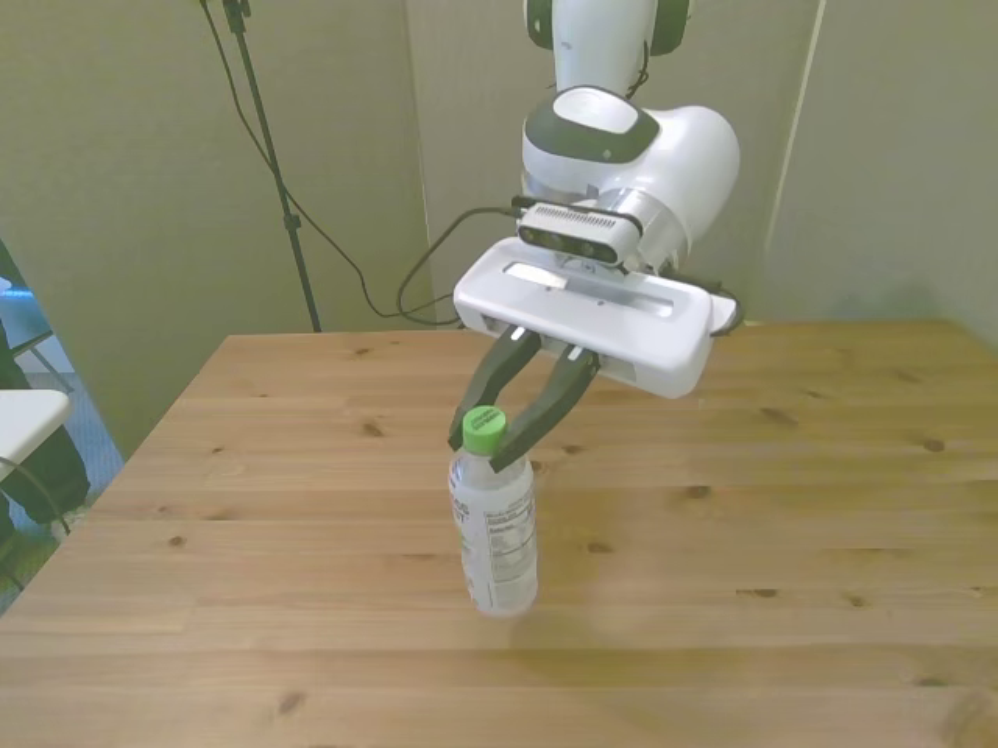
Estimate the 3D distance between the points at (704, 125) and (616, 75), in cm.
18.8
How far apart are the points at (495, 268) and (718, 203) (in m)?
0.184
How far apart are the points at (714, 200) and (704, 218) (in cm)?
1.7
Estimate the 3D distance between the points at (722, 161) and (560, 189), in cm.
12.9
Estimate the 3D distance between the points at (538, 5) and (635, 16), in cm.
20.6
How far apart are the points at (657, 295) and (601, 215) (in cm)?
7.7
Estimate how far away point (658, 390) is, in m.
0.404
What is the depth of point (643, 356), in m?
0.393
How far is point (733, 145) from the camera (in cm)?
49.3
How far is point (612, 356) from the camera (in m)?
0.407
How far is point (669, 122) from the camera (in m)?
0.498
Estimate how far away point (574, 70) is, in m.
0.638
